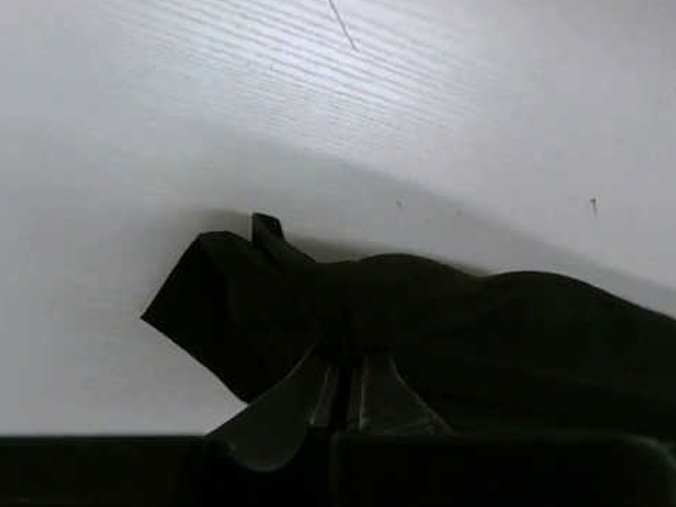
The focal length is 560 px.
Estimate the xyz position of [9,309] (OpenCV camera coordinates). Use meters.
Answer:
(-0.165, 0.028, 0.290)

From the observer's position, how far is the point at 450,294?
31.0cm

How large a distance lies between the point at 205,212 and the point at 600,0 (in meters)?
0.245

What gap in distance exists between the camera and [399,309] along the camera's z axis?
29.9cm

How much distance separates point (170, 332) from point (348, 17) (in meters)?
0.185

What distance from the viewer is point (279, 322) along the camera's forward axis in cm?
28.6

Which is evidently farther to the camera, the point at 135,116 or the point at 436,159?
the point at 436,159

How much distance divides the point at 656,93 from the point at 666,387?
0.590 ft

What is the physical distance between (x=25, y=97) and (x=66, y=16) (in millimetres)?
42

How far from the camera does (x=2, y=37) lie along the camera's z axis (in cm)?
26.3

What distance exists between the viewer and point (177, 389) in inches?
12.40

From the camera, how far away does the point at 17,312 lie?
291mm

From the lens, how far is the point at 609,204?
33.6cm

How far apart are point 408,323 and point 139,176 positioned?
157 millimetres

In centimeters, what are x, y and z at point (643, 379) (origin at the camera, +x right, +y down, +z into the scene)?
(18.9, 7.7, 33.0)

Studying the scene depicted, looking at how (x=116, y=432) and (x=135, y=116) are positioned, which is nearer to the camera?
(x=135, y=116)

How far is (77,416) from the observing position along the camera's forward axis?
30.9 centimetres

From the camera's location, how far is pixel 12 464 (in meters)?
0.034

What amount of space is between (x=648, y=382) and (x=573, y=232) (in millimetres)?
104

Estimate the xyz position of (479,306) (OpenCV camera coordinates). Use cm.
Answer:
(8.0, 3.0, 31.3)

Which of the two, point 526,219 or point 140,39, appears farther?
point 526,219
